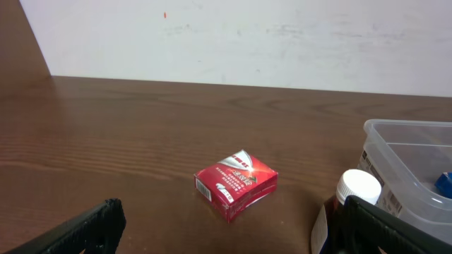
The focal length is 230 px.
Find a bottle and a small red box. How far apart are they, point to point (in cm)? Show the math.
Bottle: pixel (358, 183), depth ~ 18.3 cm
Small red box: pixel (236, 182), depth ~ 28.0 cm
Gap in the image plane ~ 9.7 cm
Depth gap = 28.0 - 18.3 = 9.7 cm
Straight-line distance = sqrt(gap in the image plane**2 + depth gap**2) = sqrt(9.7**2 + 9.7**2) = 13.7 cm
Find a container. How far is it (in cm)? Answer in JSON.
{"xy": [407, 172], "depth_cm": 22.1}
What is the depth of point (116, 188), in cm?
31.6
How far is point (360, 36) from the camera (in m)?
0.539
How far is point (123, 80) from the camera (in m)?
0.649
